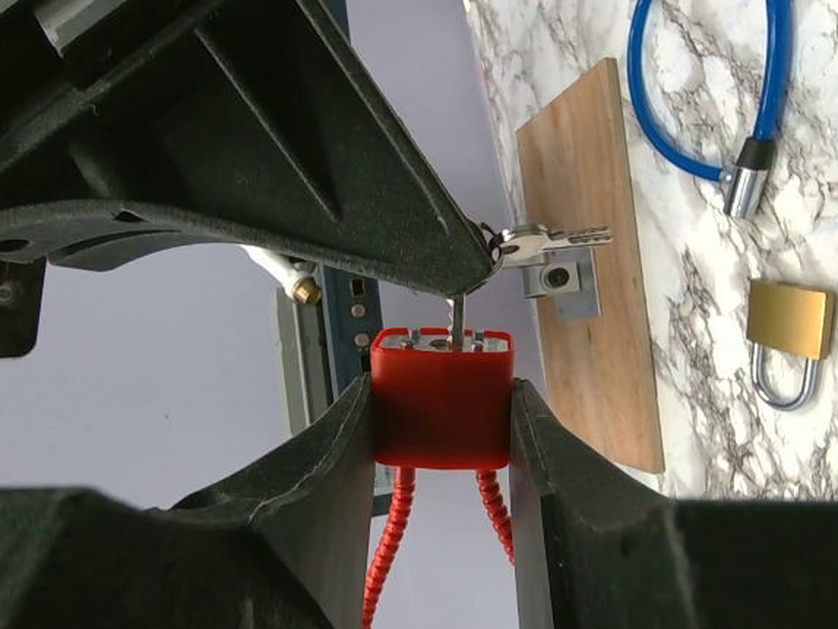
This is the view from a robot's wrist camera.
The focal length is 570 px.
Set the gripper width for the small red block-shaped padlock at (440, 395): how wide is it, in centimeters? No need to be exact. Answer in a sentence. A gripper closing on the small red block-shaped padlock at (440, 395) needs an opening of about 3 centimeters.
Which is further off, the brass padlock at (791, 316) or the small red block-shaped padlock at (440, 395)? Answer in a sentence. Out of the brass padlock at (791, 316) and the small red block-shaped padlock at (440, 395), the one further from the camera is the brass padlock.
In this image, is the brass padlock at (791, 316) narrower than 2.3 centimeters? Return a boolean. False
